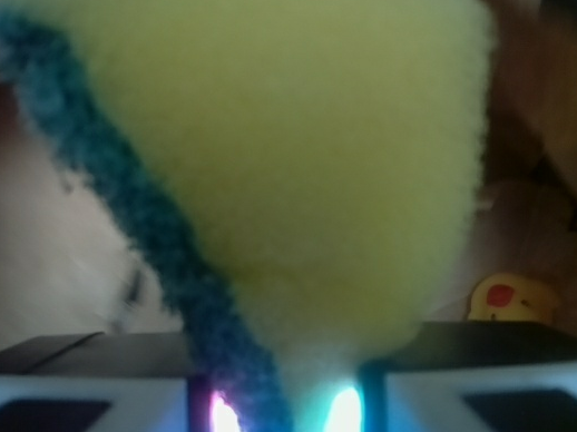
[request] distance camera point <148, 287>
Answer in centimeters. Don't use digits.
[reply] Sixteen centimetres
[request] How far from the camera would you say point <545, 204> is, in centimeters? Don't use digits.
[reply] Fifteen centimetres
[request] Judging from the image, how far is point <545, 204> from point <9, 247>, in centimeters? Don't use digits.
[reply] Twenty-three centimetres
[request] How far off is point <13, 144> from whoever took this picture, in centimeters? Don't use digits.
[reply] Fifteen centimetres
